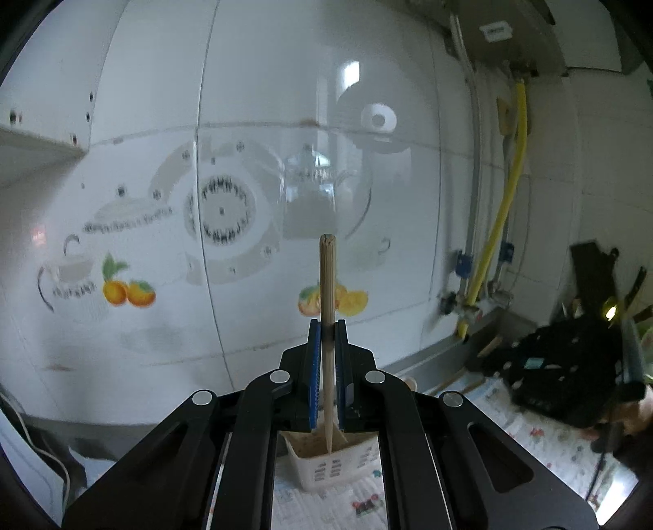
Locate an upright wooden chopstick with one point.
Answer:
(327, 285)

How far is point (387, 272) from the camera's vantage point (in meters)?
0.341

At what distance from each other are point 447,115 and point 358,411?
0.423 m

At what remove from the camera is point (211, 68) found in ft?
0.571

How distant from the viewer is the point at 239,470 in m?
0.041

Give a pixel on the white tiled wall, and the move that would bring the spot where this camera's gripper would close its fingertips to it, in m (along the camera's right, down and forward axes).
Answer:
[286, 102], offset (-0.044, -0.203, 0.091)

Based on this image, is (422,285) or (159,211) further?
(422,285)

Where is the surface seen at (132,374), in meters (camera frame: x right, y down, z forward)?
(-0.241, 0.136, 0.215)

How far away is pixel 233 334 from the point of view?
0.869 ft

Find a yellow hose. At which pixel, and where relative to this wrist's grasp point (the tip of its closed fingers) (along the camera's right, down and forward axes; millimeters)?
[502,212], offset (300, -123, 221)

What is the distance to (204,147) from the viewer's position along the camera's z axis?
0.200 metres

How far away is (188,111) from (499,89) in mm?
617

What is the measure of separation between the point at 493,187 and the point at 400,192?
0.898 feet

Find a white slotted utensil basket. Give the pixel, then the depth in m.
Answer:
(327, 473), 0.241 m

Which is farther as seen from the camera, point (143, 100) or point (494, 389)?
point (494, 389)

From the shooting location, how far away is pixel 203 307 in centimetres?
24.2

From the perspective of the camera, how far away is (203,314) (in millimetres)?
244

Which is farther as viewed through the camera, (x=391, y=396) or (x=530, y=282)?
(x=530, y=282)

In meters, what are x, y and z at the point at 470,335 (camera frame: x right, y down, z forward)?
(0.313, 0.158, 0.474)

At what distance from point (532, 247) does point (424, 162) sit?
39.2cm

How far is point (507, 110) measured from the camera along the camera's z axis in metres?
0.383
